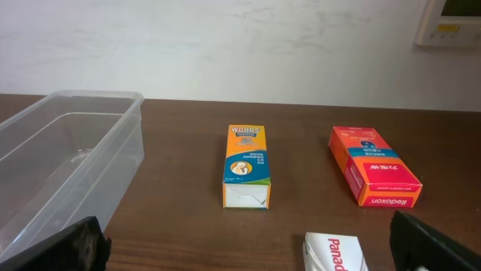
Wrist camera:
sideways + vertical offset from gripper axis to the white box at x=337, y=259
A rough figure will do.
Right: 9 cm, down: 14 cm.
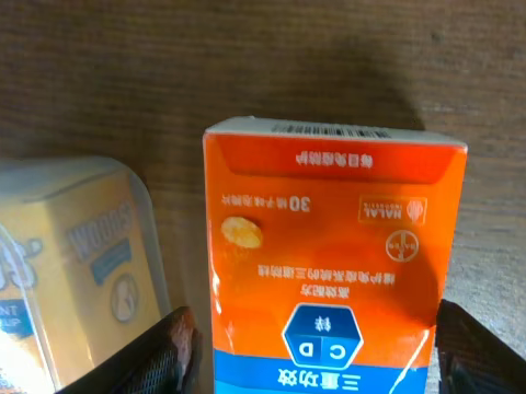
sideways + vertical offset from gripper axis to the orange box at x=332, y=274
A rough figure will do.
Right: 1 cm, up: 1 cm.
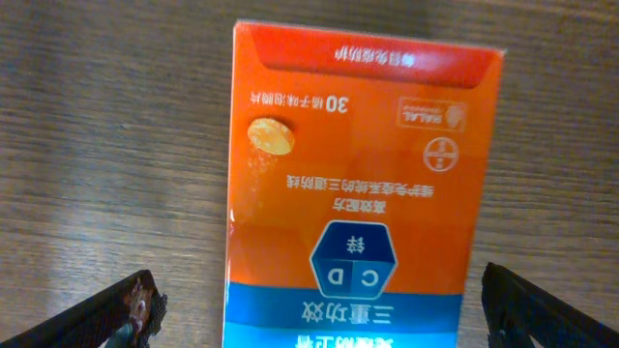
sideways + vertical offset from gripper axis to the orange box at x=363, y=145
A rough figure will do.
Right: 1 cm, up: 5 cm.
